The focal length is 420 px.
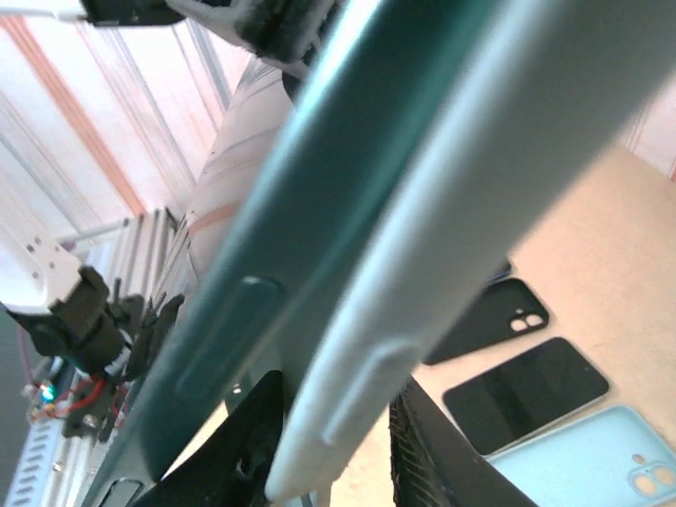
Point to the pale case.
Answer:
[475,190]

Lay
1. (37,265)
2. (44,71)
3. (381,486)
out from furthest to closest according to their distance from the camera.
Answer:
1. (44,71)
2. (37,265)
3. (381,486)

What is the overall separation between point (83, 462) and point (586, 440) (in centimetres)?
50.6

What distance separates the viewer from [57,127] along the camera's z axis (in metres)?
0.64

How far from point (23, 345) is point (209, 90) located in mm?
468

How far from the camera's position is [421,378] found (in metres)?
0.44

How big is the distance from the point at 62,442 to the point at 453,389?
17.30 inches

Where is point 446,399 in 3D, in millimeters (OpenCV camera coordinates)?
(110, 147, 411)

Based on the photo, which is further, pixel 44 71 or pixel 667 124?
pixel 44 71

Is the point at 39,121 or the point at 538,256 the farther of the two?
the point at 39,121

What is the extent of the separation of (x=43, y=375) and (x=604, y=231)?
29.64 inches

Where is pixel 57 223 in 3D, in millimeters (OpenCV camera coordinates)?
(-506, -50, 752)

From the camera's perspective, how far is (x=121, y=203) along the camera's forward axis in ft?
2.46

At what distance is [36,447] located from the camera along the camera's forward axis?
0.47 metres

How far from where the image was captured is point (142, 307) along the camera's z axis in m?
0.59

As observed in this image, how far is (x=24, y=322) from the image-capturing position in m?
0.43

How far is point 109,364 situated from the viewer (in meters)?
0.51

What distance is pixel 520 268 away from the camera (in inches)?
20.14

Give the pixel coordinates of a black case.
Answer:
[496,318]
